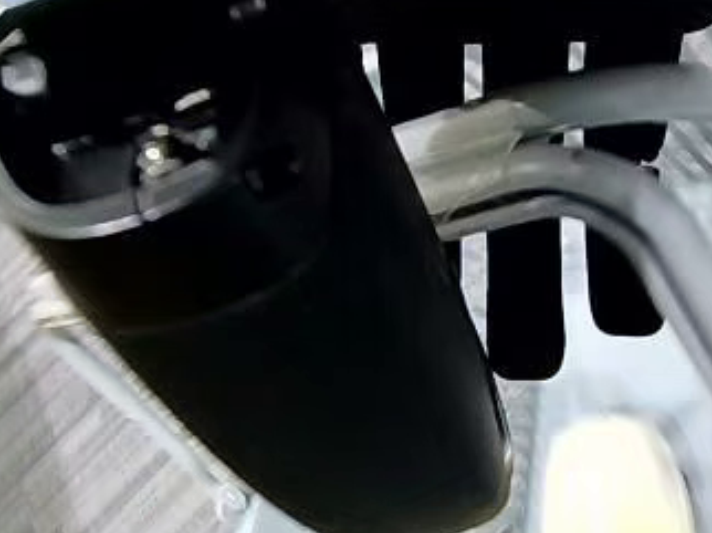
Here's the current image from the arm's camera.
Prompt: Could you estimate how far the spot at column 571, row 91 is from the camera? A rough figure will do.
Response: ~3 inches

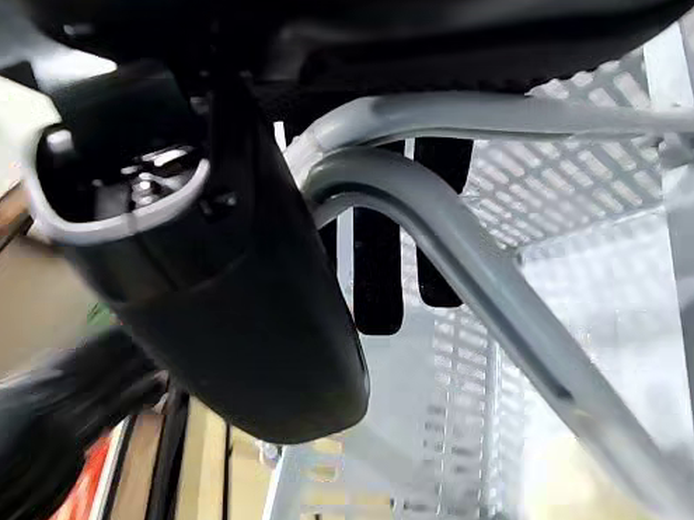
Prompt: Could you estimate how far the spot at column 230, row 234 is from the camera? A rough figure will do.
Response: ~2 inches

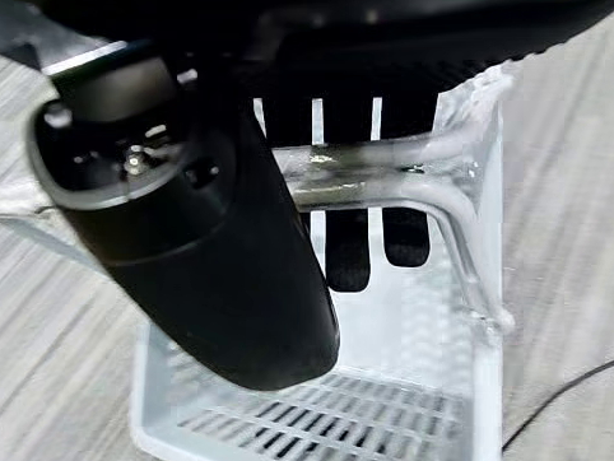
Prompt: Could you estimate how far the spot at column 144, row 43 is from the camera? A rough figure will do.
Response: ~2 inches

